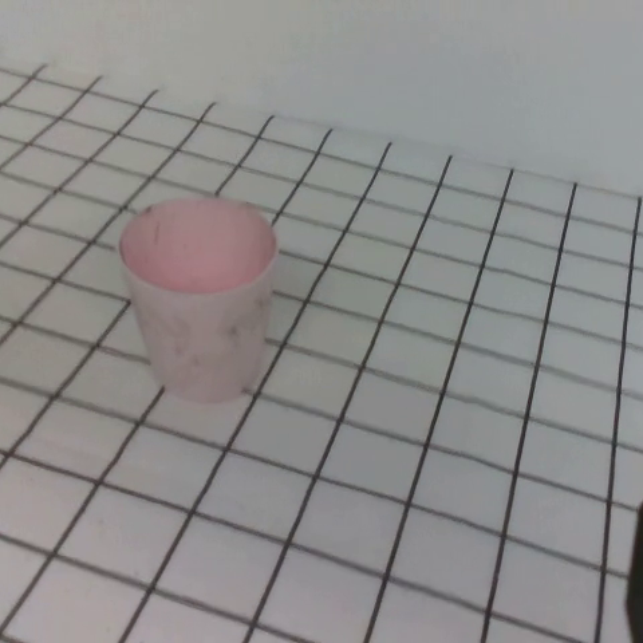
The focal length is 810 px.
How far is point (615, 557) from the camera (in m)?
0.392
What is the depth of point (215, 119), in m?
0.610
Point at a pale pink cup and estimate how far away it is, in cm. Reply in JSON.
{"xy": [197, 255], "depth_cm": 42.2}
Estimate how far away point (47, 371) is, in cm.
43.0
